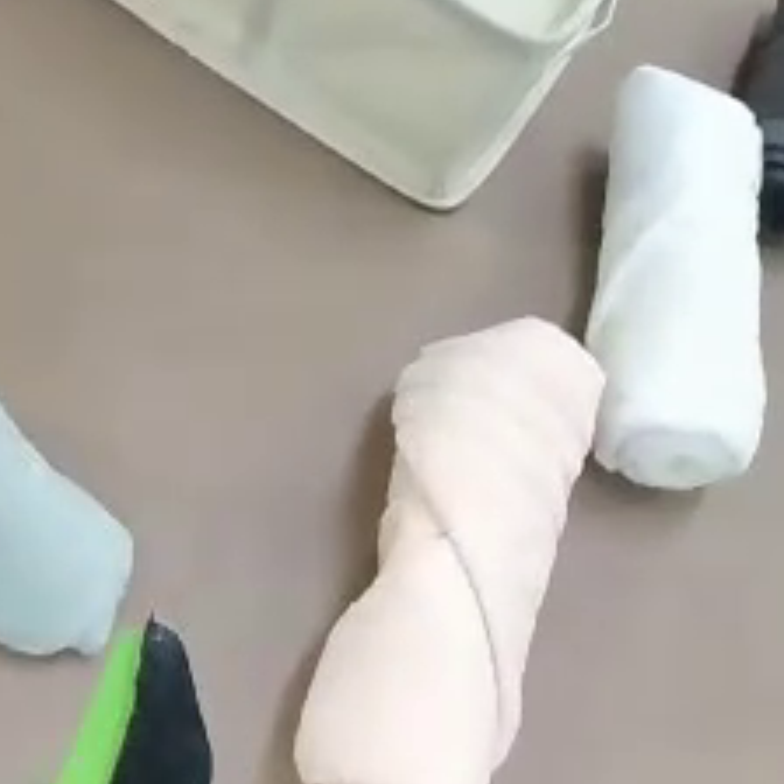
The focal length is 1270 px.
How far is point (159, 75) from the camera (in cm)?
65.3
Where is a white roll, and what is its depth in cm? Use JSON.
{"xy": [673, 330], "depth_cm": 59.2}
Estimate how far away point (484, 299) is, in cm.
65.3
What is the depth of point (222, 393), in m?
0.580
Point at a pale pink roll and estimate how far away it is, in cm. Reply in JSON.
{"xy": [407, 726], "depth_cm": 45.8}
